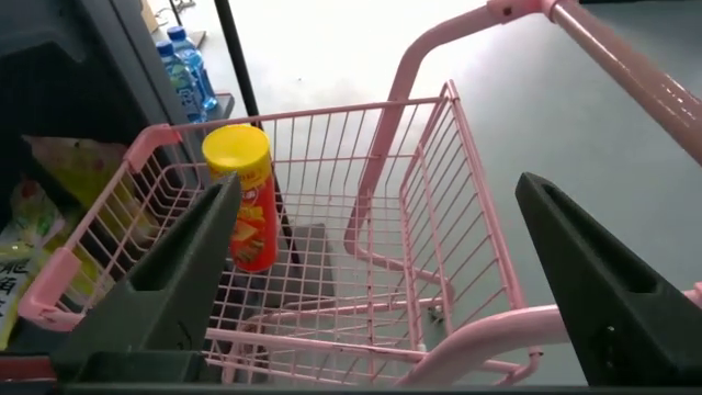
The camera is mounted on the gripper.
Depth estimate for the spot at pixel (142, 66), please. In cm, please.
54
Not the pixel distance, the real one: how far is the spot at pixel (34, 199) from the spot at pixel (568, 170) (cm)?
166
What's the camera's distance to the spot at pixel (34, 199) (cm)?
47
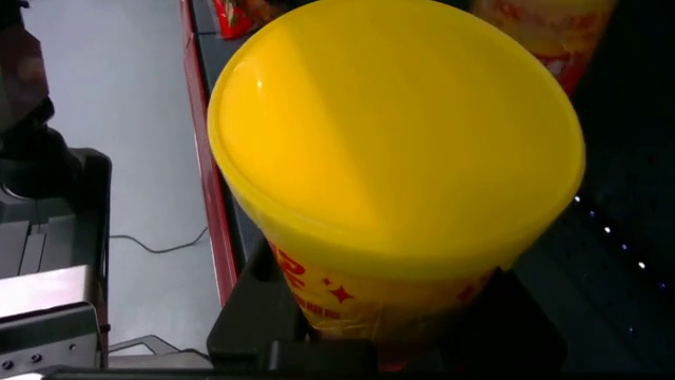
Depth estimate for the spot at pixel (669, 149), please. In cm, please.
24
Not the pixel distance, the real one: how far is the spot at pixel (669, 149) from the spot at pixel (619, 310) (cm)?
13
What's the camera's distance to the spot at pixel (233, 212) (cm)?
32
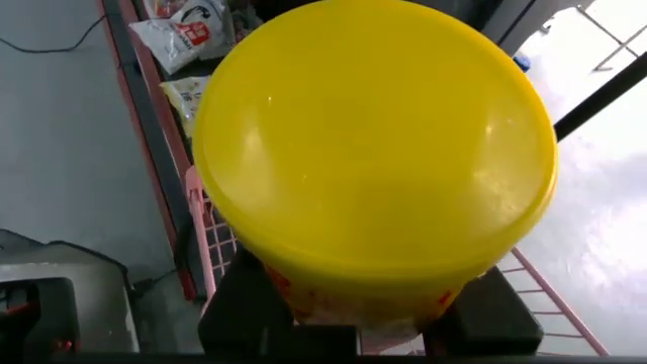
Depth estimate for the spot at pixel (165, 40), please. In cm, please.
61
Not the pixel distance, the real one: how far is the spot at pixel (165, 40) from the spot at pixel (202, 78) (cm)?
10
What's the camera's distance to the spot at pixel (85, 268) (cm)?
68
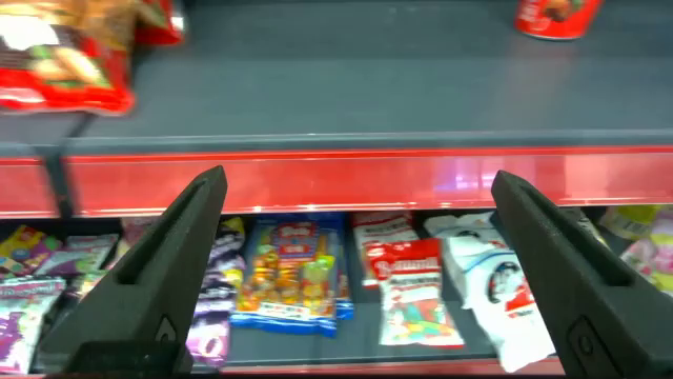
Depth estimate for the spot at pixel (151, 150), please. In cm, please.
21
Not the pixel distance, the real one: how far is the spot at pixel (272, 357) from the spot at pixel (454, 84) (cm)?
42
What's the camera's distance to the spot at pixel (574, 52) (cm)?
31
